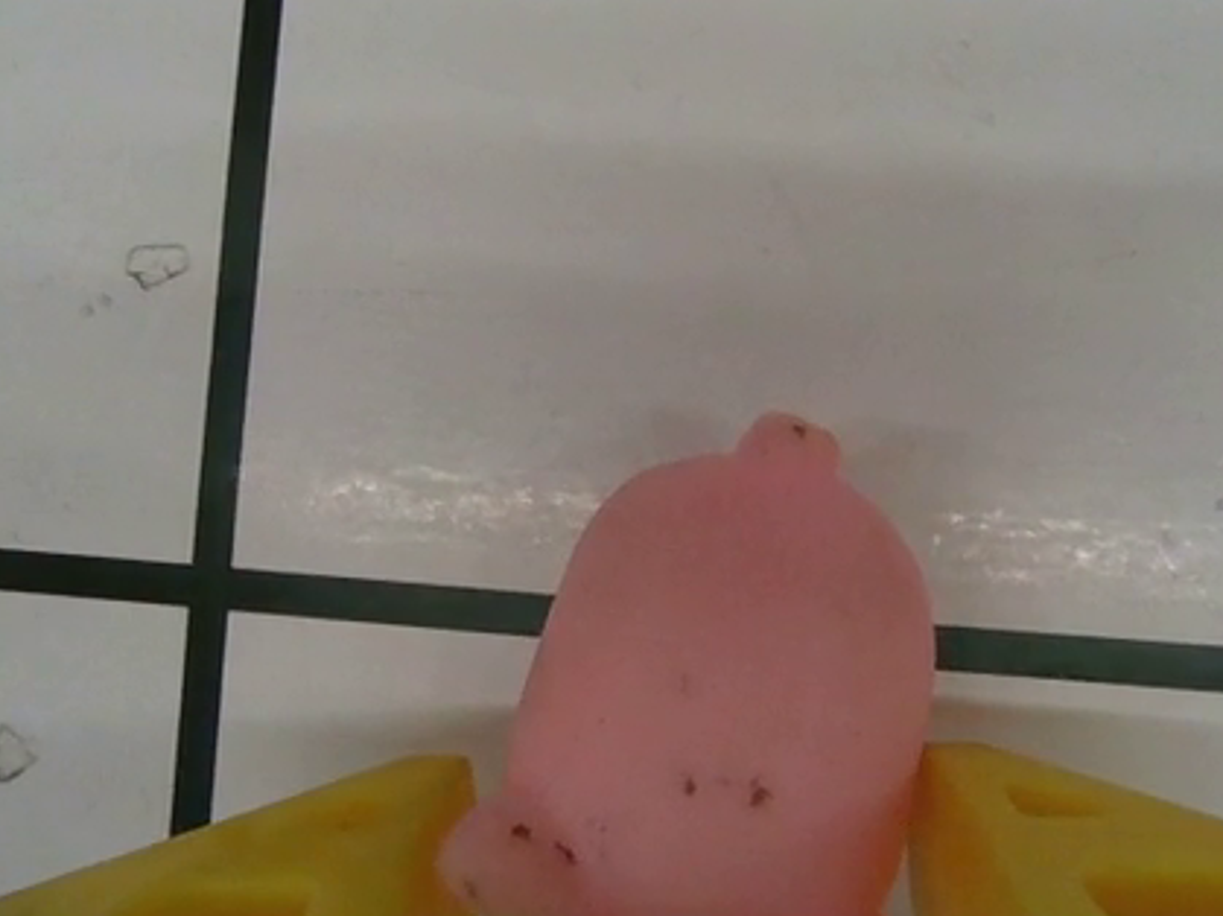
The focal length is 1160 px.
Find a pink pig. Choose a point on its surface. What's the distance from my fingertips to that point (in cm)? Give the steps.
Where the fingertips would meet: at (690, 813), depth: about 9.3 cm
Pink pig: at (725, 800), depth: about 7.8 cm
Ahead = object depth - fingertip depth = 7.8 - 9.3 = -1.5 cm
Right of the fingertips: about 0.2 cm
Down from the fingertips: about -0.7 cm
Straight-line distance = sqrt(ahead^2 + right^2 + down^2) = sqrt((-1.5)^2 + 0.2^2 + (-0.7)^2) = 1.7 cm
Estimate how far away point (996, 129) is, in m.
0.10
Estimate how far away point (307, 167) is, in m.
0.11
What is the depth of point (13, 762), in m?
0.11
